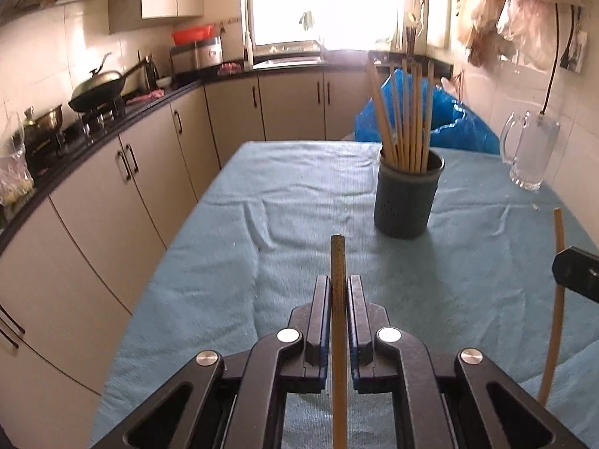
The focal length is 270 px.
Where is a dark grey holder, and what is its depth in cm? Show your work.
Location: (406, 203)
Edges: (376, 190), (434, 196)
Span in pixels = sqrt((434 - 376)^2 + (196 - 190)^2) = 58 px
Physical span: about 7.1 cm
Depth = focal length * physical span / span in pixels = 270 * 7.1 / 58 = 33.1 cm
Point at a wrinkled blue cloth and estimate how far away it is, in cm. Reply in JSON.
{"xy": [264, 246], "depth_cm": 32.1}
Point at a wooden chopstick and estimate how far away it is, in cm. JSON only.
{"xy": [338, 259], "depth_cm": 12.3}
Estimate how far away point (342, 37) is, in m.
1.64
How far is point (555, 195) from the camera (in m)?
0.43
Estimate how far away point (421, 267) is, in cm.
29.8
